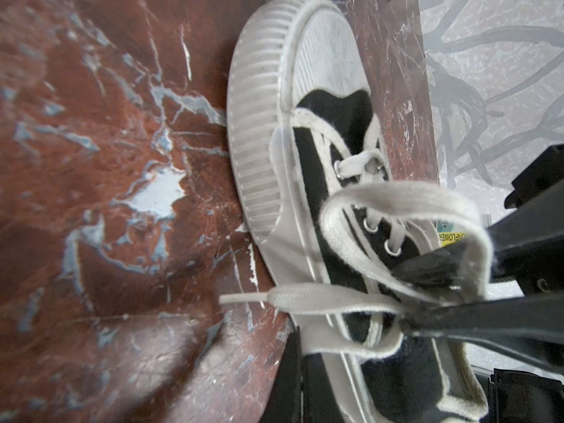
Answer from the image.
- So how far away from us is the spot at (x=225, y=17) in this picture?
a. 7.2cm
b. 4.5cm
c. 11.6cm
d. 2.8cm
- c
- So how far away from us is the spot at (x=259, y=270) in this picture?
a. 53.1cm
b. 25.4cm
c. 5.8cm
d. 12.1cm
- d
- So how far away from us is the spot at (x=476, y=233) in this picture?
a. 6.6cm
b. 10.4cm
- a
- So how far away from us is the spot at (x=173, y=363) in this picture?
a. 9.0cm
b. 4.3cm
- a
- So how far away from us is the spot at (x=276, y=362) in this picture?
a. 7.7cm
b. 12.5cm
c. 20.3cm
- b
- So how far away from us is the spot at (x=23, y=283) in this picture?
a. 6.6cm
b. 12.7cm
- a
